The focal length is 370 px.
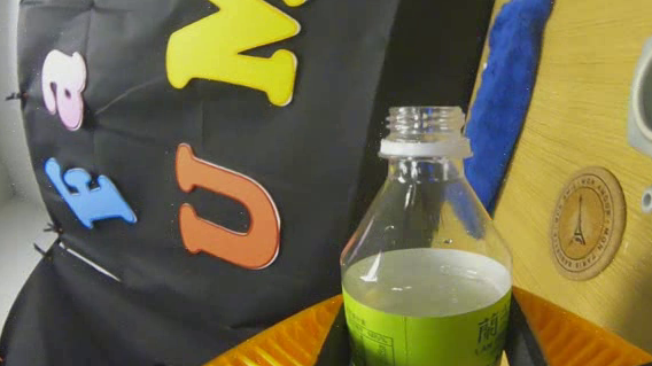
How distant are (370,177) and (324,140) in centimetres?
10.4

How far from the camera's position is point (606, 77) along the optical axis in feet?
0.648

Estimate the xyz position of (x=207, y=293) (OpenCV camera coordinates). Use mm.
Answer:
(-303, 305, 825)

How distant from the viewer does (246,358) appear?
96mm

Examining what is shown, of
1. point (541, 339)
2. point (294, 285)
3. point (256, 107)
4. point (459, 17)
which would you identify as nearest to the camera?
point (541, 339)

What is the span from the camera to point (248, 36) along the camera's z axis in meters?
0.559

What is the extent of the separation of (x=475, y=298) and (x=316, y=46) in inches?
21.13

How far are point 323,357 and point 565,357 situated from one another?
7.0cm

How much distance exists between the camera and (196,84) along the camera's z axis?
24.37 inches

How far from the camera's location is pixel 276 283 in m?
0.763

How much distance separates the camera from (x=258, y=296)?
787mm

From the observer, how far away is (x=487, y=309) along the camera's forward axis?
9.3cm

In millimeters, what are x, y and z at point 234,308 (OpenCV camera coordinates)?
(-235, 341, 817)

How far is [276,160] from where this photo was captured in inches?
25.24

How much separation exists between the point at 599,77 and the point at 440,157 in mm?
219

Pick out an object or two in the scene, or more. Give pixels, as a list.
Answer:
- blue cloth (503, 86)
- water bottle (426, 287)
- coaster (587, 222)

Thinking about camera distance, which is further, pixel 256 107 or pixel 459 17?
pixel 256 107

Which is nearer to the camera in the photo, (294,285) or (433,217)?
(433,217)
